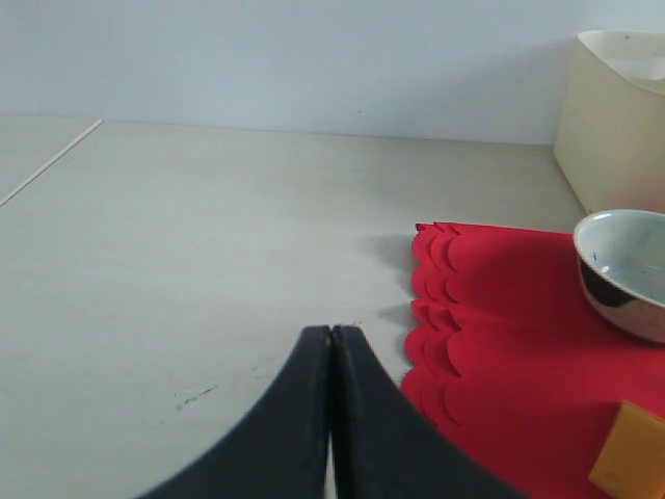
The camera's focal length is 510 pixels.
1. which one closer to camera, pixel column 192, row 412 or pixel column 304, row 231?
pixel column 192, row 412
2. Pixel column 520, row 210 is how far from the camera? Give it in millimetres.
approximately 522 millimeters
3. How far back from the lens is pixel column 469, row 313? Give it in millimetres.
approximately 380 millimeters
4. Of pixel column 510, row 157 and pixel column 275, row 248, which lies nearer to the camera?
pixel column 275, row 248
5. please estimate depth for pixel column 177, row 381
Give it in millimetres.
approximately 330 millimeters
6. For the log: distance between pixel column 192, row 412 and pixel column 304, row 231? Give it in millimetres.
approximately 209 millimeters
